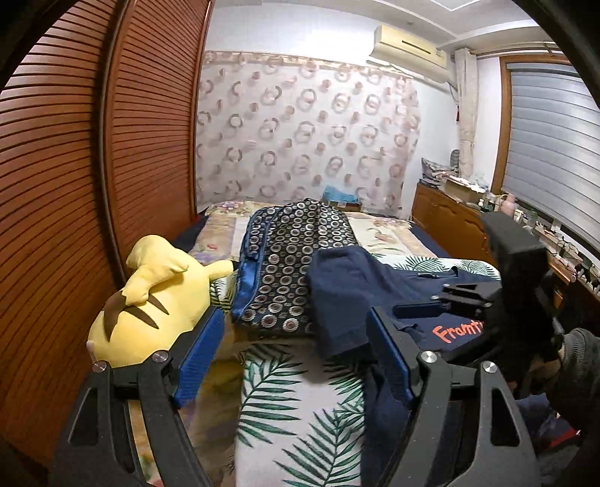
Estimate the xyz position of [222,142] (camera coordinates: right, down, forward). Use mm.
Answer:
(-638, -990, 1860)

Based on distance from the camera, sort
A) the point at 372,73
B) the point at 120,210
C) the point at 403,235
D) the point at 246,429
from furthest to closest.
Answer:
the point at 372,73 → the point at 403,235 → the point at 120,210 → the point at 246,429

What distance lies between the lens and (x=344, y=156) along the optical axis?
199.3cm

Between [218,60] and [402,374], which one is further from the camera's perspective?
[218,60]

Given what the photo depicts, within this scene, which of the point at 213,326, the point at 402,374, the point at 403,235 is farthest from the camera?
the point at 403,235

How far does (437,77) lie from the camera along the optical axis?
151.4 centimetres

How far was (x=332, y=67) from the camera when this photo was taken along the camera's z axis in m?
1.59

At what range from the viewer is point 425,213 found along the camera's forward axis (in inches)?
80.23

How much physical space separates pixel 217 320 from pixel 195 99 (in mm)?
1287

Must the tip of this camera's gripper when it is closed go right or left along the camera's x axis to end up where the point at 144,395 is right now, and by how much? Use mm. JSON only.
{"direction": "left", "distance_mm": 46}

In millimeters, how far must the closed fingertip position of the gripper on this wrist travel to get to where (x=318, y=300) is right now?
125

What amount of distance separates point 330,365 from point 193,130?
124.4 centimetres

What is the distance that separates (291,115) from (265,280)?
1.95m

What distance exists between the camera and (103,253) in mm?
513

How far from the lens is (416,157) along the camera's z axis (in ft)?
6.66

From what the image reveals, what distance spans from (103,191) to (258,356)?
0.59 m

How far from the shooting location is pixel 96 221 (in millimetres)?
472

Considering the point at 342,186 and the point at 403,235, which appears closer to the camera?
the point at 403,235

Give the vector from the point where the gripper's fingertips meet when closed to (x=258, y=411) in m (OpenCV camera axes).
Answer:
(-0.033, 0.118, 0.054)

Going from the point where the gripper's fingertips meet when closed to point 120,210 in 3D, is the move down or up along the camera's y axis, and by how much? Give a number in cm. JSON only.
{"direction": "up", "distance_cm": 16.4}

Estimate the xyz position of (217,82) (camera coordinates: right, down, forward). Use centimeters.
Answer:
(-68.6, -152.7, 158.7)

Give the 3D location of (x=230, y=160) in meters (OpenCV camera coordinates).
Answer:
(-0.572, -0.838, 1.941)

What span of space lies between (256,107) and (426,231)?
1978 millimetres

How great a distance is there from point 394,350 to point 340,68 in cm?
232.3

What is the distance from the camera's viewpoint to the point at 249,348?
25.1 cm

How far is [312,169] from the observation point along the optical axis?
2.03 metres

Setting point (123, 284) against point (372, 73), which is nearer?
point (123, 284)
